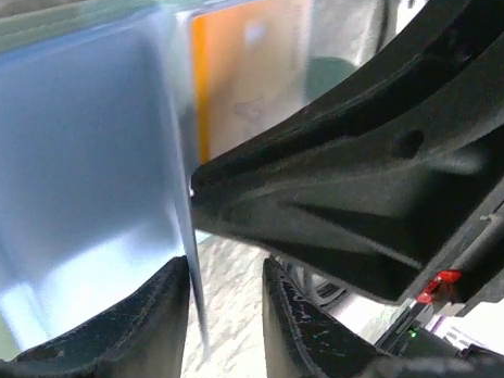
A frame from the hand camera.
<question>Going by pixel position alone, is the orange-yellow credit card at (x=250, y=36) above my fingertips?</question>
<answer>Yes.</answer>
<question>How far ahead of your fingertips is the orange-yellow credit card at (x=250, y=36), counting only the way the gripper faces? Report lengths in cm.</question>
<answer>7.6 cm.</answer>
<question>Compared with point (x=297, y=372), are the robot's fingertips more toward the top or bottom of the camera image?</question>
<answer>Top.</answer>
